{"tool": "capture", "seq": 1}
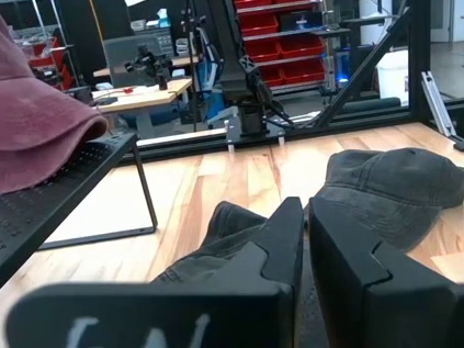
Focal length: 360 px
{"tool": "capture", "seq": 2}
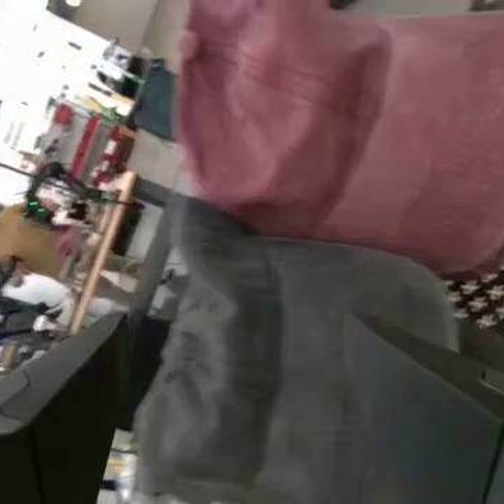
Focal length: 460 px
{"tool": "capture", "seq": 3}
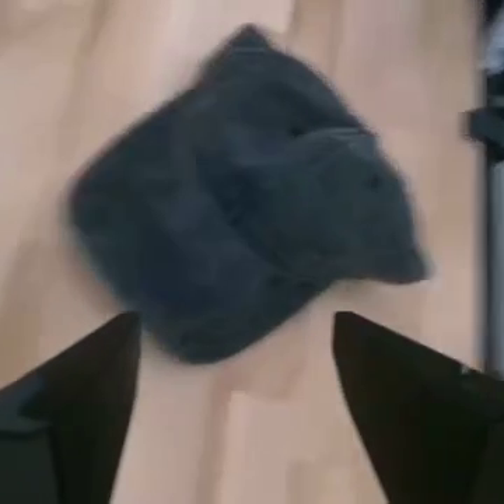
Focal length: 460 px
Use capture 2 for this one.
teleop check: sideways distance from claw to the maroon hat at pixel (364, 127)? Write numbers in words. seven centimetres to the right
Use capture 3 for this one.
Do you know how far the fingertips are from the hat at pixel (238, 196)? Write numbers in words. fifteen centimetres
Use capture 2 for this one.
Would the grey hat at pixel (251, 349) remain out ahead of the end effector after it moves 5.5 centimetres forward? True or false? true
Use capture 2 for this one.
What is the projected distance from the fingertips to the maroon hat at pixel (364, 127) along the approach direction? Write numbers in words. fourteen centimetres
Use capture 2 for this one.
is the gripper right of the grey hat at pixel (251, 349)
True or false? false
